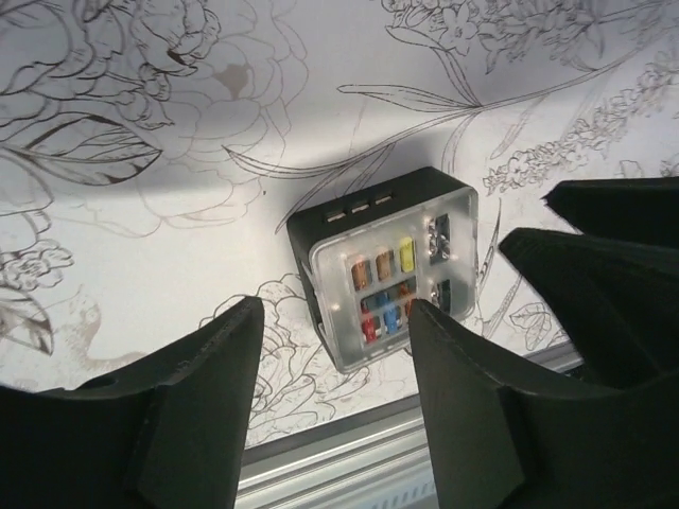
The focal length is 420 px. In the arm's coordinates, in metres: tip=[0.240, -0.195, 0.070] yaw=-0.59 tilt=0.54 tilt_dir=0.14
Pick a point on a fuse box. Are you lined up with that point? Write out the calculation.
Fuse box: pixel (393, 243)
Where the gripper would land: (271, 230)
Offset right in the image ~ 0.048 m
Offset up in the image ~ -0.002 m
Image right, in the arm's axes = (cos(yaw), sin(yaw)) = (cos(-0.59), sin(-0.59)) = (0.831, -0.556)
Image up, in the arm's axes = (-sin(yaw), cos(yaw)) = (0.556, 0.831)
Move = offset right * image right + offset up * image up = 0.048 * (0.831, -0.556) + (-0.002) * (0.556, 0.831) = (0.039, -0.028) m
Goal = tip + move = (0.240, -0.195) + (0.039, -0.028) = (0.279, -0.223) m
Length of the move = sqrt(0.039**2 + (-0.028)**2) = 0.048 m
Lined up (within 0.02 m)? 0.048 >= 0.02, so no
